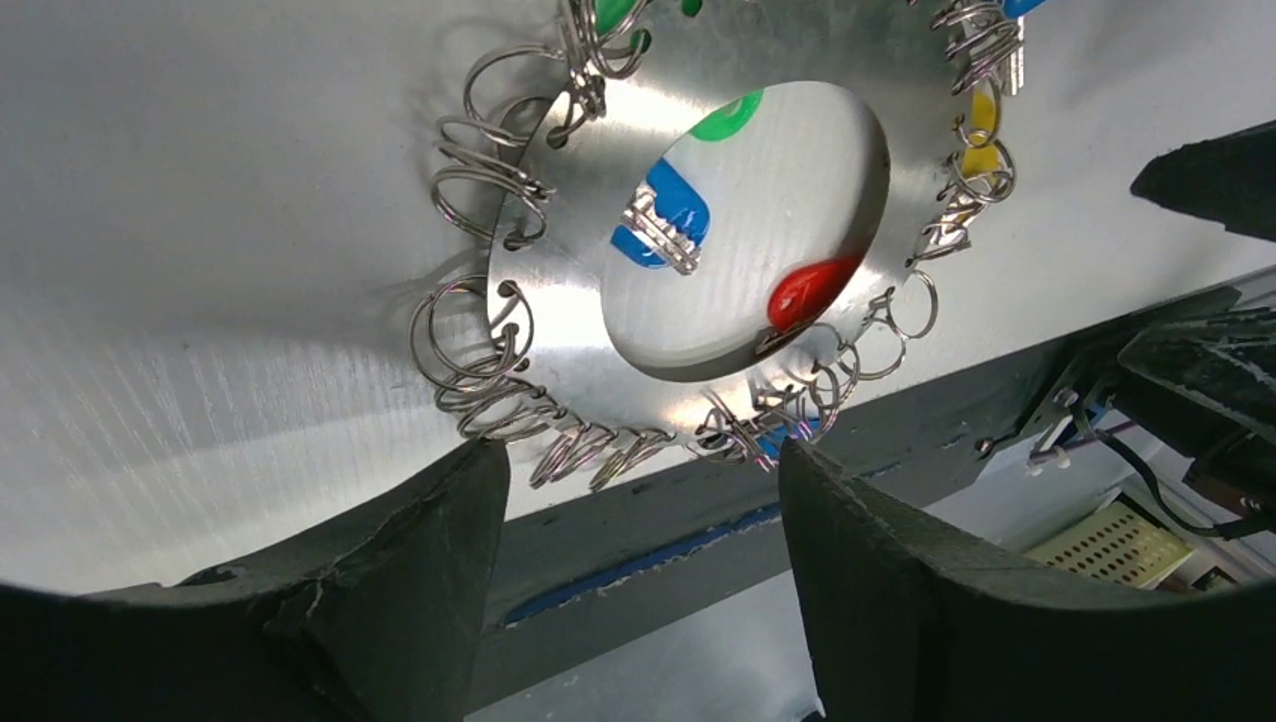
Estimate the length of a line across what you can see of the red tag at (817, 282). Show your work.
Actual size ≈ 3.1 cm
Edges: (770, 323), (847, 257)
Size in pixels = √((847 − 770)² + (323 − 257)²) = 101 px
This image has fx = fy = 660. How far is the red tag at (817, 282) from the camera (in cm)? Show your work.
Distance from the camera = focal length × actual size / size in pixels = 660 × 3.1 / 101 = 20.3 cm
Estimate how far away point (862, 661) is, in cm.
9.0
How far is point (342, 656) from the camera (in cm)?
7.0
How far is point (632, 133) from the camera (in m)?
0.132
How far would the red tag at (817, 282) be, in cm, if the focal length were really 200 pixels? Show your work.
Distance from the camera = focal length × actual size / size in pixels = 200 × 3.1 / 101 = 6.1 cm
